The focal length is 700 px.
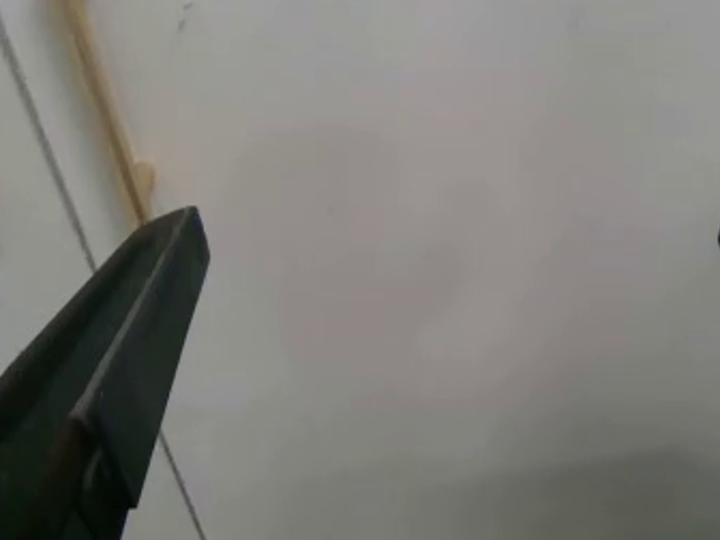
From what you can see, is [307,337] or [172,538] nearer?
[307,337]

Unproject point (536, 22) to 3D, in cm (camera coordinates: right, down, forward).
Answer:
(7.5, -10.5, 29.0)

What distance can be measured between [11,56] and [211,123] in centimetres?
7.9

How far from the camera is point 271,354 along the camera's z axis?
392 millimetres

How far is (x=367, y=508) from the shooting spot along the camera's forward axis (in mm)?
486

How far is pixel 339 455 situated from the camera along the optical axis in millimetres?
448

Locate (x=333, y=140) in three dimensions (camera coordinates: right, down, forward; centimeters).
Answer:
(-1.2, -5.8, 31.7)

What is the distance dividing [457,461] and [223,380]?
0.547 feet

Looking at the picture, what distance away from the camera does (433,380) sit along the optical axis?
0.41 meters

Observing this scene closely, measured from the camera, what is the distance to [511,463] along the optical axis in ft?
1.53

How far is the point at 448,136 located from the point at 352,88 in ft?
0.16

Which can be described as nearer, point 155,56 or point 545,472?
point 155,56

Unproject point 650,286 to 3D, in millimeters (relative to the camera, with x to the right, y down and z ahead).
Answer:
(164, 9, 383)

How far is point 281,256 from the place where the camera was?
35.2 centimetres

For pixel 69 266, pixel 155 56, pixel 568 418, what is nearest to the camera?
pixel 155 56

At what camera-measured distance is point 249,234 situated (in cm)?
34.4

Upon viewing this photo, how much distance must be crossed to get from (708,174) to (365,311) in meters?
0.19

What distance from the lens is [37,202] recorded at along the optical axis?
1.068 ft

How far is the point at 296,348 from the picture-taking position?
39.1 centimetres

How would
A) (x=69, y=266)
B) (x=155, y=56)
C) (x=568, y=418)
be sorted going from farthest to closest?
1. (x=568, y=418)
2. (x=69, y=266)
3. (x=155, y=56)

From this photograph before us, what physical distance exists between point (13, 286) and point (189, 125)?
124mm

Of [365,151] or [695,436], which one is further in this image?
[695,436]

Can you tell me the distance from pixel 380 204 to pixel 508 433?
0.643 ft
